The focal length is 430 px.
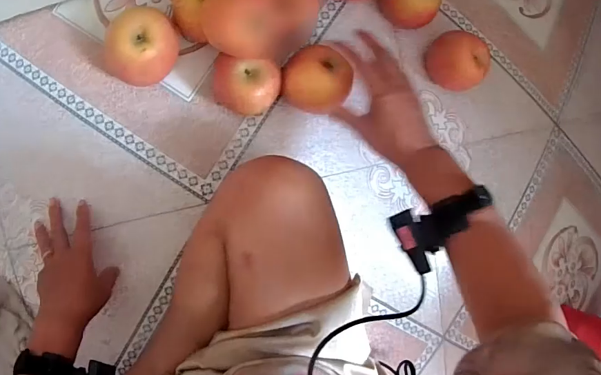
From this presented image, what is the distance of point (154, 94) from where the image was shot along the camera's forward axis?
51.3 centimetres

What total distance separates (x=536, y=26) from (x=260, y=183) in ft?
1.954

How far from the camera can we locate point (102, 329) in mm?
535

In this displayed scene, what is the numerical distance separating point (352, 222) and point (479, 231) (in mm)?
228

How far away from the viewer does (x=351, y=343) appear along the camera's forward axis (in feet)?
1.543

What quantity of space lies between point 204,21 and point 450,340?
59.6 cm

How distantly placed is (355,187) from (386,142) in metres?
0.161

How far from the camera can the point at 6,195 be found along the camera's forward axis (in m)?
0.478

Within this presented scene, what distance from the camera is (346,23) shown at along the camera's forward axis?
0.552m

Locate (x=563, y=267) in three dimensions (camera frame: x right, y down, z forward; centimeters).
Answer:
(50.5, 15.5, 69.6)

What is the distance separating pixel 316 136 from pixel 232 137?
111 millimetres

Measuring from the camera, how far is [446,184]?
0.406 metres

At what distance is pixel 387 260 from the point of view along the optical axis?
1.986 feet

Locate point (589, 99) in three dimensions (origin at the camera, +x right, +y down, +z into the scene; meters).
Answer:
(0.579, -0.175, 0.695)

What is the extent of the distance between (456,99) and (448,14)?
134 mm

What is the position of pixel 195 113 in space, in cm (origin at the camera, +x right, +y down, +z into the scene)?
(-13.4, -9.5, 52.8)

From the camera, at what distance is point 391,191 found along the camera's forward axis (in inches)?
23.34

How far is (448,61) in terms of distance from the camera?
53.9 centimetres
